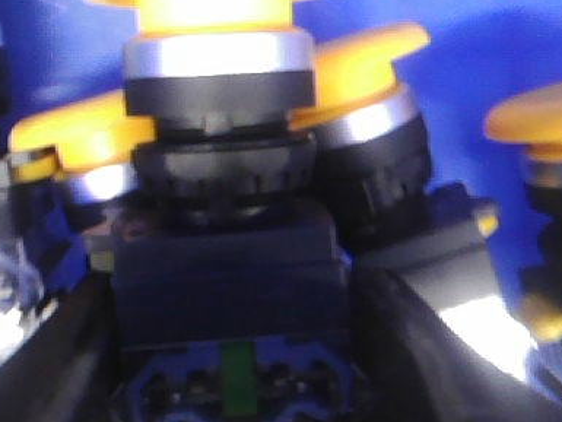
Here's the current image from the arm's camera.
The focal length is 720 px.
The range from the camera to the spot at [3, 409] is 6.7 cm.
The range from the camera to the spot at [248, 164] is 10.0 cm.
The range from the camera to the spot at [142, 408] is 10.4 cm.
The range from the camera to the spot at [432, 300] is 13.1 cm.
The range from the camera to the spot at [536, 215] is 16.1 cm.
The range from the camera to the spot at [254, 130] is 10.3 cm.
